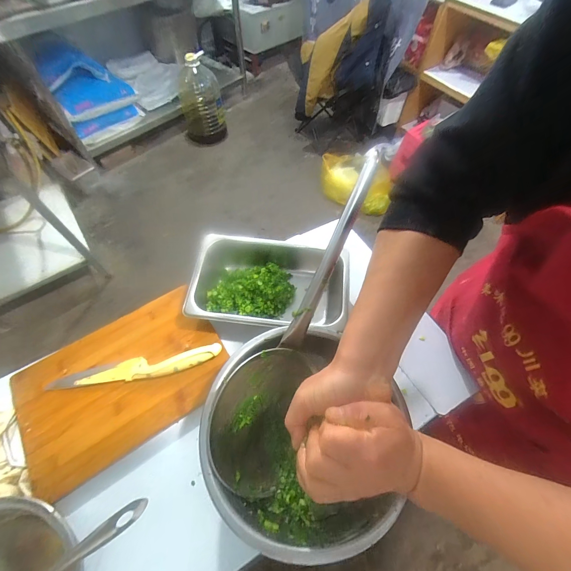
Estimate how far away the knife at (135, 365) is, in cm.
42.8
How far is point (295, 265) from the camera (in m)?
0.455
